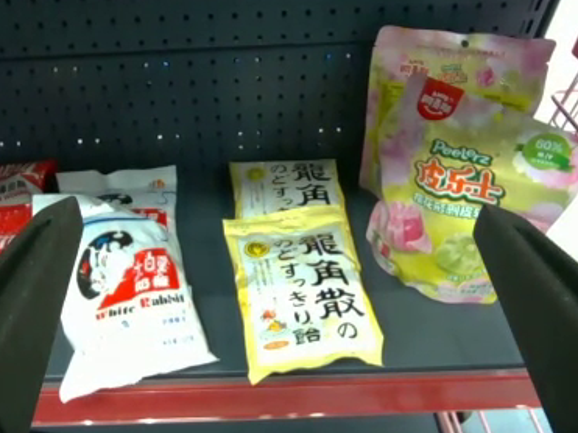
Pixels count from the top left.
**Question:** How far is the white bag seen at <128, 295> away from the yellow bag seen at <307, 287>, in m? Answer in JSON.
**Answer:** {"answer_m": 0.15}

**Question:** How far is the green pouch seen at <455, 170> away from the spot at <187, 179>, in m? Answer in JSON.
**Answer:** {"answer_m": 0.27}

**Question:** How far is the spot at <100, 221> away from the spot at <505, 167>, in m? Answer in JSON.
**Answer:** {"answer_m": 0.31}

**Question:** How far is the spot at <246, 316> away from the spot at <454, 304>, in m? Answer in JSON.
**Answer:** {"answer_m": 0.19}

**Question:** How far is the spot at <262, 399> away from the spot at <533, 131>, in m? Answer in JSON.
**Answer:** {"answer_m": 0.28}

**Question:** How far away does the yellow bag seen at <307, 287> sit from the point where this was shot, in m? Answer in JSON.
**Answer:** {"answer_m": 0.44}

